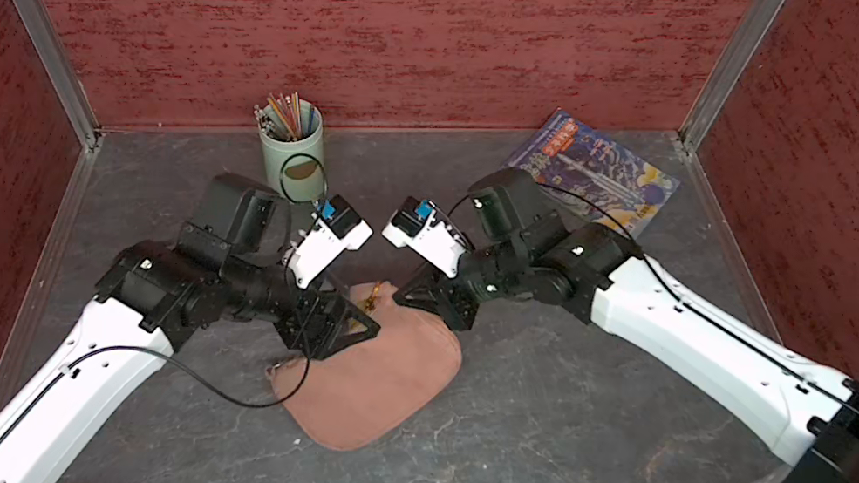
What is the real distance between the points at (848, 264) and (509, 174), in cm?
59.5
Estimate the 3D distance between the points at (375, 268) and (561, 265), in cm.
50.9
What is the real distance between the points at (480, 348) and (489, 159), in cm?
39.0
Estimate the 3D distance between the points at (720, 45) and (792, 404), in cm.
86.1
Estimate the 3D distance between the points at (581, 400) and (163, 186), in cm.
78.3
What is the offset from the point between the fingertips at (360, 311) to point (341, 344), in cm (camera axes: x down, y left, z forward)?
2.1, 1.9, -6.2
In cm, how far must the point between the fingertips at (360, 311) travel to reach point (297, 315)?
10.4
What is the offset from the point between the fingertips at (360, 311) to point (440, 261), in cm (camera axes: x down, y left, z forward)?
-5.7, -8.7, -1.5
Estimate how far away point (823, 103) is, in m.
0.924
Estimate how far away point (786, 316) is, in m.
1.008
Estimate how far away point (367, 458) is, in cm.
85.5
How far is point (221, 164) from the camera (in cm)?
118.2
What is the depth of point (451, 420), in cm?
87.9
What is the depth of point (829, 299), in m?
0.908
